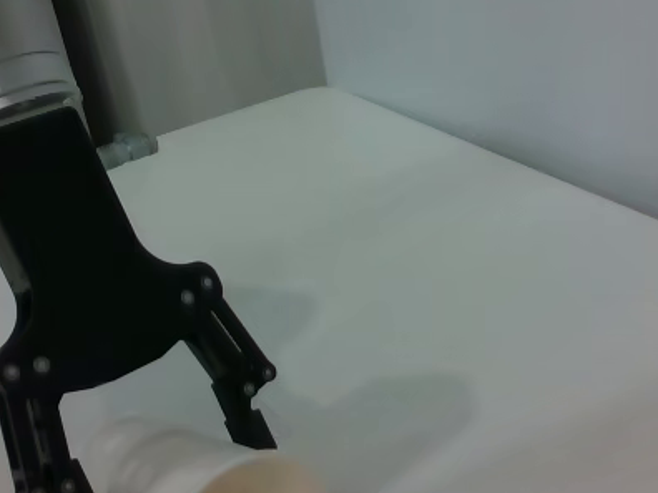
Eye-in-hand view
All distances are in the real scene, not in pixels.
- How far does point 456,80 sit from point 210,133?
- 224 mm.
- Distance of point 221,9 from camera < 3000 mm? Answer yes or no.
- Yes.
- Checking: how far is point 469,15 from point 502,123?
- 76 mm.
- Can you see whether point 118,112 or point 456,80 is farther from the camera?
- Point 118,112.
- Quick one: point 469,15 or point 210,133, which is farther out from the camera?
- Point 210,133.
- Distance between point 245,181 and point 118,112 please
- 1339 mm.
- Range to point 502,123?
- 700 mm.
